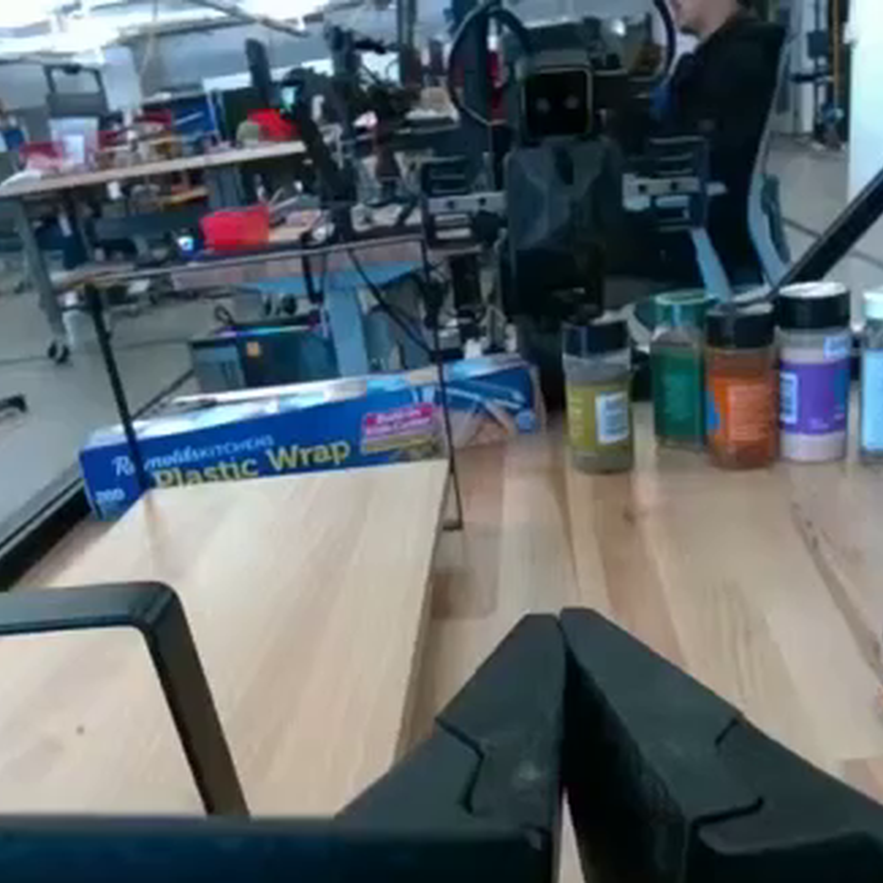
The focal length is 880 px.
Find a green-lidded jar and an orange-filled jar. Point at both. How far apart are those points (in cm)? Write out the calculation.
Green-lidded jar: at (677, 338), depth ≈ 60.2 cm
Orange-filled jar: at (737, 324), depth ≈ 55.6 cm
Difference across the image ≈ 2.8 cm
Depth difference = 60.2 - 55.6 = 4.6 cm
Straight-line distance = sqrt(difference across the image^2 + depth difference^2) = sqrt(2.8^2 + 4.6^2) = 5.4 cm
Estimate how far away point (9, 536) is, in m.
0.602
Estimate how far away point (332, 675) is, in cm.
34.8
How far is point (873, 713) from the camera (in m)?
0.353
